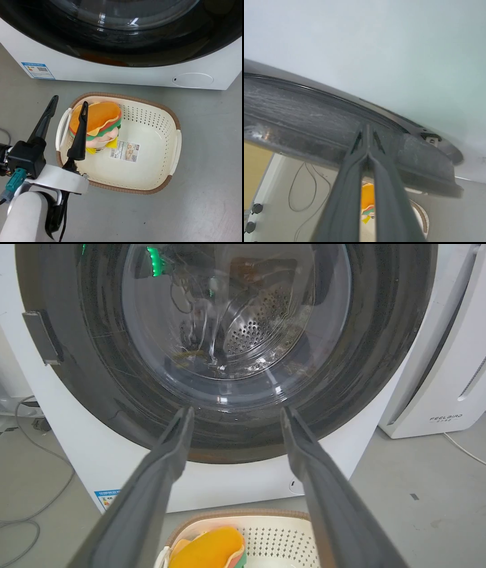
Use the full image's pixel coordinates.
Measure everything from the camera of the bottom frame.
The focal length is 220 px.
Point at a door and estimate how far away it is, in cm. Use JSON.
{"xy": [360, 357], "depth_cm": 32.8}
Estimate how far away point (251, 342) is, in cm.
36.5
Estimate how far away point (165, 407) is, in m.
0.345
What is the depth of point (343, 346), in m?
0.337
